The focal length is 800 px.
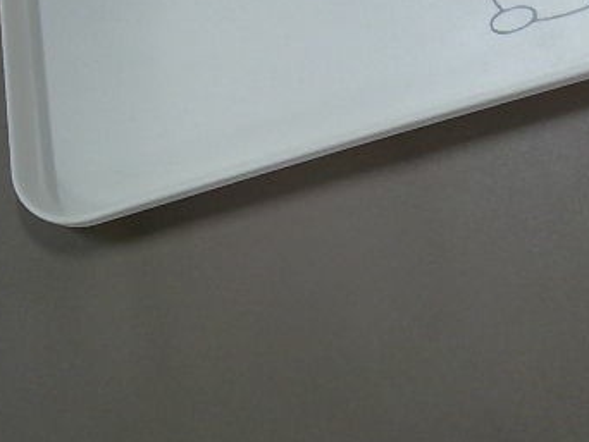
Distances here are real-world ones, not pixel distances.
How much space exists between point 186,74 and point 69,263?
0.101m

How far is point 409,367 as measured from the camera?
294 millimetres

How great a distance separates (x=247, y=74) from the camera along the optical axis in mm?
358

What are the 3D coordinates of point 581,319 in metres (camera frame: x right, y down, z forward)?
(0.103, 0.035, 0.288)

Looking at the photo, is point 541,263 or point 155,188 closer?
point 541,263

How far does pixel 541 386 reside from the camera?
282mm

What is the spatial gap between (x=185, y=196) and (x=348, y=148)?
7.2cm

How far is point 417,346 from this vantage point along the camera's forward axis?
0.974ft

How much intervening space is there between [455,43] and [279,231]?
0.110 metres

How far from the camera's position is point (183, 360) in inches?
12.37

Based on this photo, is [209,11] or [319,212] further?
[209,11]

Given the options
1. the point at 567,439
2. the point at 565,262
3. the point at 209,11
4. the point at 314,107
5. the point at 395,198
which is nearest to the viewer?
the point at 567,439

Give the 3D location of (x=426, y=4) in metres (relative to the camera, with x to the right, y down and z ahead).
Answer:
(0.058, -0.095, 0.352)

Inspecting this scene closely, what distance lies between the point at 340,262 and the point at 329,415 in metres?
0.060

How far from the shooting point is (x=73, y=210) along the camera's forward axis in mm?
350

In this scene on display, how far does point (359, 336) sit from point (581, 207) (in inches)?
3.83

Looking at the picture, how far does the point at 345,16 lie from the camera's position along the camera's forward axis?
359 millimetres

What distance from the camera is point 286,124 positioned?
0.344 meters

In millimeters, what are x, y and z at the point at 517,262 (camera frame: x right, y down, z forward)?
(84, 16, 301)

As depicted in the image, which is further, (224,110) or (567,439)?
(224,110)

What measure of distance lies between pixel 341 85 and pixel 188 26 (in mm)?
84

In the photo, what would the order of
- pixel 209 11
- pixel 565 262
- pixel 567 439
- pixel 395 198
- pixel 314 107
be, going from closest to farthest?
pixel 567 439
pixel 565 262
pixel 395 198
pixel 314 107
pixel 209 11

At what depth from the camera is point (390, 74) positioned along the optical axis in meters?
0.342
